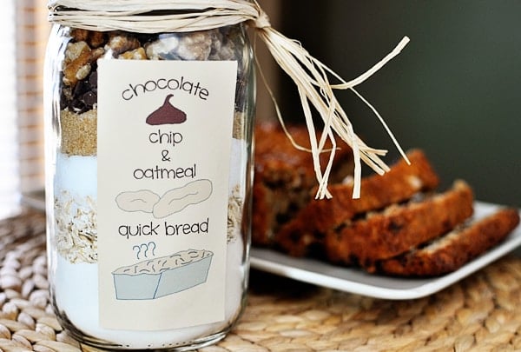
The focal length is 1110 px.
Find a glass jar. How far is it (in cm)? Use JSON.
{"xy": [149, 182], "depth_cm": 52.3}
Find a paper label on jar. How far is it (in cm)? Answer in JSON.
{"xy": [162, 190], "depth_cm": 52.5}
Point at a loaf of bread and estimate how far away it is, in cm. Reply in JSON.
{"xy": [372, 218], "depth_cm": 65.1}
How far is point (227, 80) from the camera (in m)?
0.534
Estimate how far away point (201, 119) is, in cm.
52.8
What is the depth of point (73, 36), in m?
0.531
